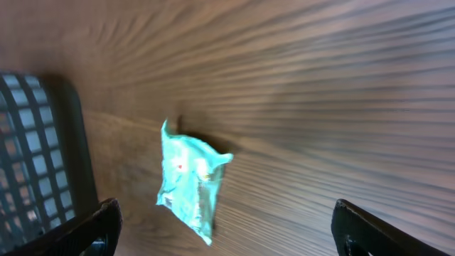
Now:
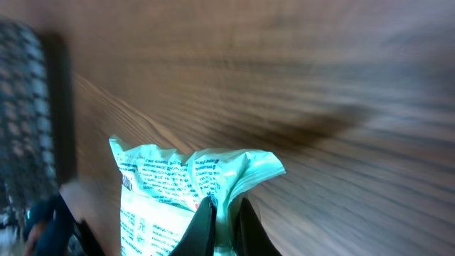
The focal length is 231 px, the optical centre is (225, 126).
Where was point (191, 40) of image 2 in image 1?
[288, 21]
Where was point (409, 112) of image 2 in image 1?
out of view
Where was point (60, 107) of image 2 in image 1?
[76, 156]
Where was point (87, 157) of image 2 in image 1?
[119, 206]
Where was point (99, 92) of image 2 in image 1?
[131, 124]
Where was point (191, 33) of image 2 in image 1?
[287, 13]
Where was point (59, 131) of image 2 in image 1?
[78, 184]
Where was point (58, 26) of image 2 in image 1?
[54, 65]
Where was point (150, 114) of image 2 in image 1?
[225, 129]
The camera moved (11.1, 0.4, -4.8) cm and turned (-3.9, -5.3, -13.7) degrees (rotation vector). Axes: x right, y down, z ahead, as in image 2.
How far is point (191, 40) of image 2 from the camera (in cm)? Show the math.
Same point in image 1: (288, 21)
Lens distortion: small
Corrected for the turn = (288, 21) rotated by (3.9, 5.3, 13.7) degrees = (341, 19)
Parallax in x = 341 - 191 = 150 px
Pixels from centre = 341 - 225 = 116 px
Depth = (focal length * move right - pixels from centre * move ahead) / parallax = (231 * 11.1 - 116 * (-4.8)) / 150 = (2564.1 - (-556.8)) / 150 = 3120.9 / 150 = 20.8 cm
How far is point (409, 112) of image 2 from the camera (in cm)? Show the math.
Same point in image 1: out of view, so can't triangulate
Depth by eye: about 11.2 cm
